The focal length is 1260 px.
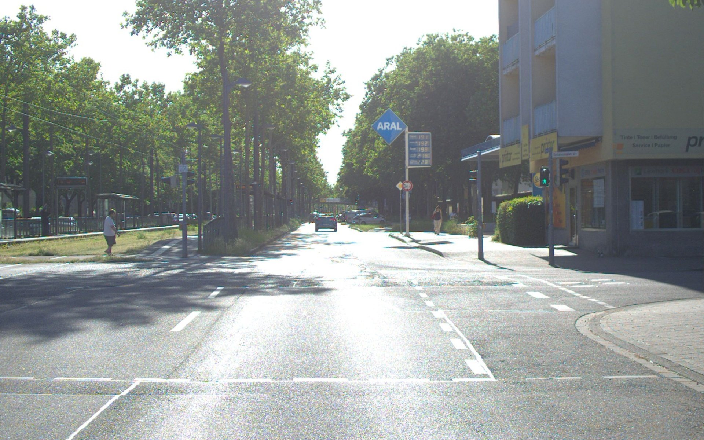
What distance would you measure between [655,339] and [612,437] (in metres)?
5.99

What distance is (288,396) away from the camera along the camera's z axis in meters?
10.3

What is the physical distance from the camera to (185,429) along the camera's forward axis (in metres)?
8.71

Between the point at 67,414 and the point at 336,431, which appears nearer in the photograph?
the point at 336,431

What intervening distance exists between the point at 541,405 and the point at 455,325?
6616 mm

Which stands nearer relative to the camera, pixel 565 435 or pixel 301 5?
pixel 565 435

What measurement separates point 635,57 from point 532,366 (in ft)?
92.8

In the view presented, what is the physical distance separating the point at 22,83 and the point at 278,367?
51346 millimetres

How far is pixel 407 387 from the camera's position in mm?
10824

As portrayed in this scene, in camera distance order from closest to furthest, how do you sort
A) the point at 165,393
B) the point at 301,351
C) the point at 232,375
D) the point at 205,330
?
the point at 165,393 < the point at 232,375 < the point at 301,351 < the point at 205,330

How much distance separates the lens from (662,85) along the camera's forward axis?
127ft

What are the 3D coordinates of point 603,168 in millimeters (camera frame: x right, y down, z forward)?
(8575, -1590, 42382)

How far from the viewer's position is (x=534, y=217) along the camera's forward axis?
4971 cm

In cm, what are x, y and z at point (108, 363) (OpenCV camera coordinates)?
(-237, 144, 1237)

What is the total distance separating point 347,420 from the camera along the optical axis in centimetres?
911

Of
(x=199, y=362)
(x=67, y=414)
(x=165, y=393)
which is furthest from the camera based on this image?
(x=199, y=362)

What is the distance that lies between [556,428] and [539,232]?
135ft

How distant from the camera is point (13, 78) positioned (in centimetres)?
5916

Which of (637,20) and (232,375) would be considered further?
(637,20)

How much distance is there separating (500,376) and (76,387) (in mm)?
3812

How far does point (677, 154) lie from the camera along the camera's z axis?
38925 millimetres

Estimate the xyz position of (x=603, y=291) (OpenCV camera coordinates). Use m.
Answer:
(4.65, 1.38, 22.99)

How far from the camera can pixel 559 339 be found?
14644 millimetres
